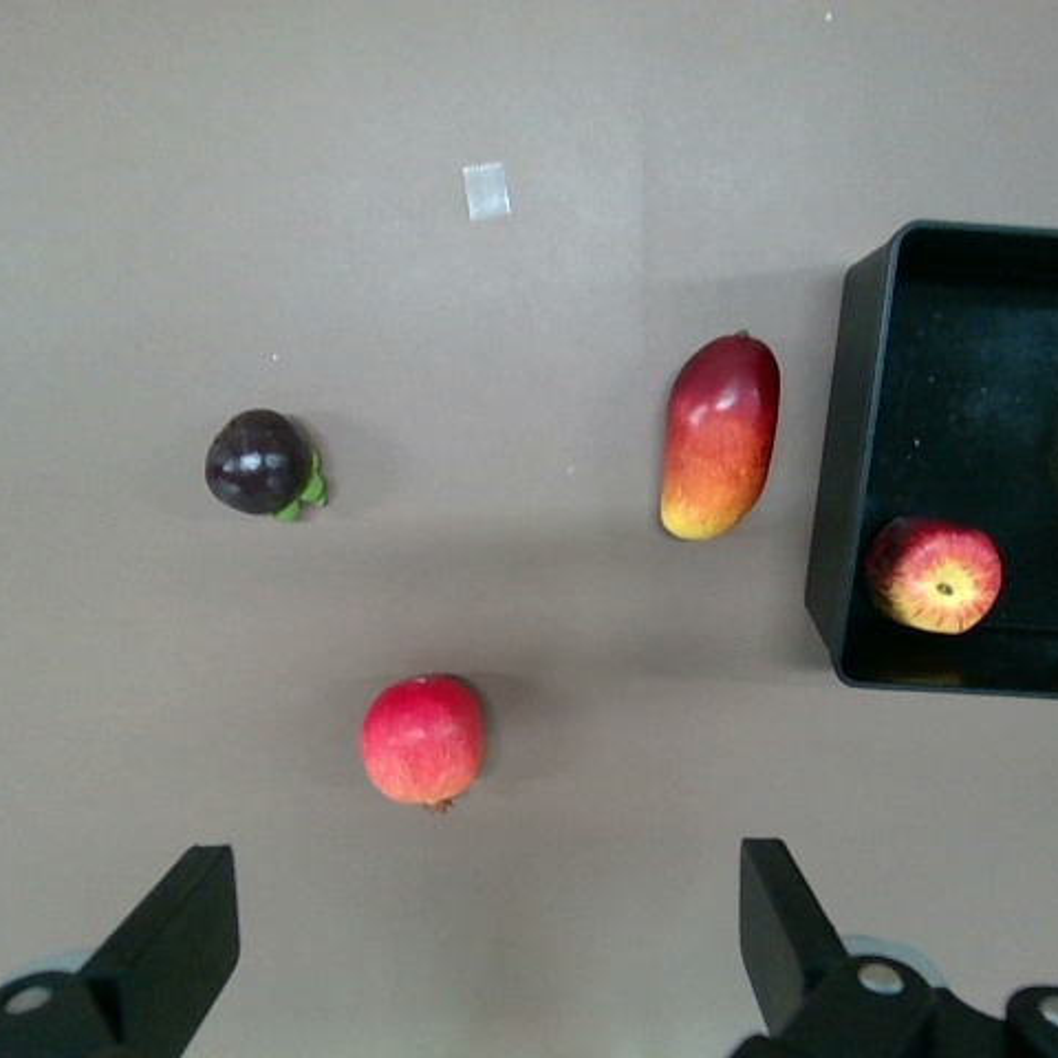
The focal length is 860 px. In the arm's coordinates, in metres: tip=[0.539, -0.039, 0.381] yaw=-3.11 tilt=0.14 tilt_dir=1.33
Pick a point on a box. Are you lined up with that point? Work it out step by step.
Box: pixel (854, 488)
Where the gripper would land: (552, 503)
Error right in the image ≈ 0.158 m
Error up in the image ≈ 0.022 m
Image right, in the arm's axes = (cos(yaw), sin(yaw)) = (cos(-3.11), sin(-3.11)) = (-1.000, -0.032)
Image up, in the arm's axes = (-sin(yaw), cos(yaw)) = (0.032, -1.000)
Move = error right × image right + error up × image up = 0.158 × (-1.000, -0.032) + 0.022 × (0.032, -1.000) = (-0.157, -0.027) m
Target = tip + move = (0.539, -0.039) + (-0.157, -0.027) = (0.382, -0.066) m
Length of the move = √((-0.157)² + (-0.027)²) = 0.159 m
Lined up (within 0.02 m)? 0.159 ≥ 0.02, so no
